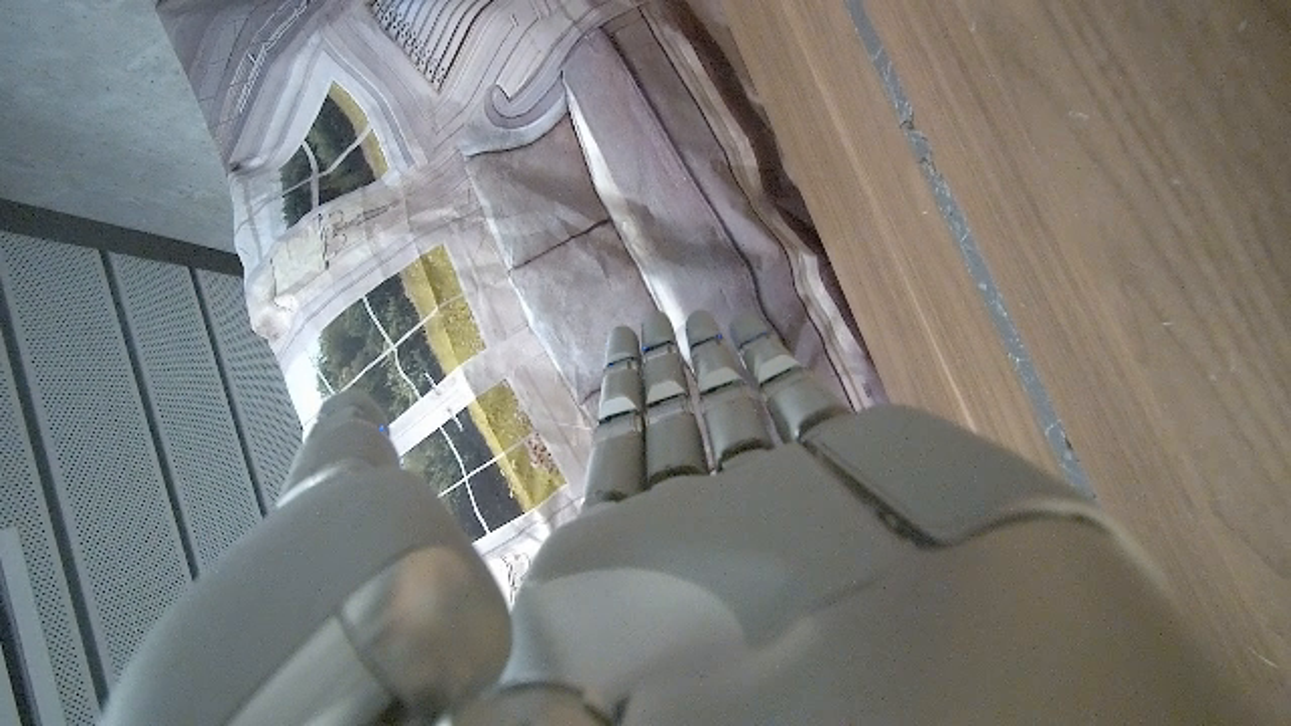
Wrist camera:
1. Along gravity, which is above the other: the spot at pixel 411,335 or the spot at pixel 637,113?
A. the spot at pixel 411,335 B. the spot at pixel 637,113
A.
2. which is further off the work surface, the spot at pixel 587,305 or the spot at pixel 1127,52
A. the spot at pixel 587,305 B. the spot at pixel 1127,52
A.
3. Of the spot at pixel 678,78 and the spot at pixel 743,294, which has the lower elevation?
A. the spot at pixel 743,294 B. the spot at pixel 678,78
B.
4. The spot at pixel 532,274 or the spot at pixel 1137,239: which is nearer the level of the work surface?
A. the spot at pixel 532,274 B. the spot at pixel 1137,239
B.
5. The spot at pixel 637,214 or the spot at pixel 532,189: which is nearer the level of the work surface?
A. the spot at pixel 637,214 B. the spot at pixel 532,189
A.
